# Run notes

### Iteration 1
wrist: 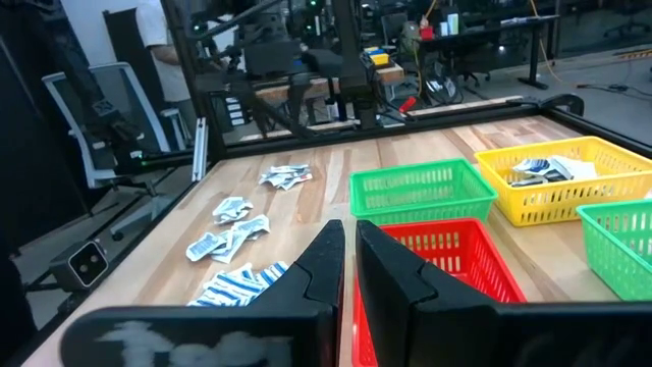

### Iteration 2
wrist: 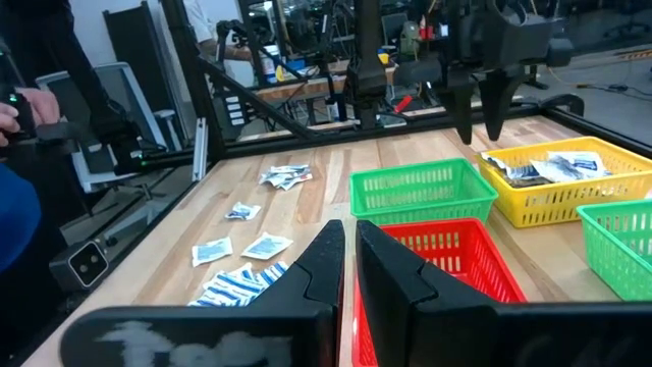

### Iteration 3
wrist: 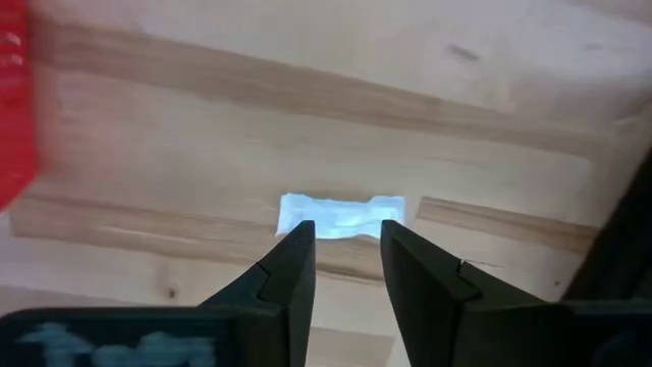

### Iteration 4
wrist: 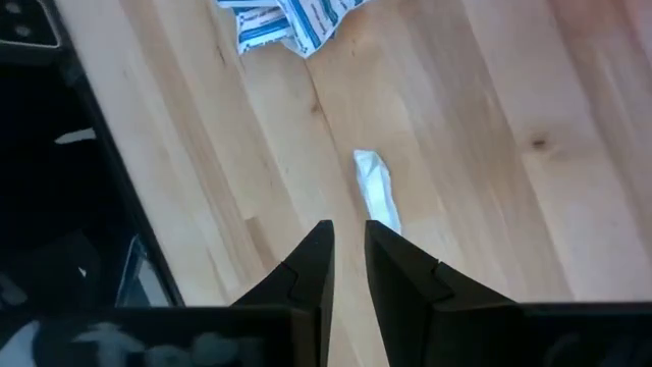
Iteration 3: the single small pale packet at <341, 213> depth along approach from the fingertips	46 millimetres
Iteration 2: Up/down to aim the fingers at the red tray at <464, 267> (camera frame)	Down
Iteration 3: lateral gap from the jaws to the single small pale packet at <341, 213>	3 millimetres to the left
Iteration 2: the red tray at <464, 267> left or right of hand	Right
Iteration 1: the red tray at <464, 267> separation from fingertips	238 millimetres
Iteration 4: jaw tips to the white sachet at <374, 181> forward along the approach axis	82 millimetres
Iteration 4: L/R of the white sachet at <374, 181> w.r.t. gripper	Right
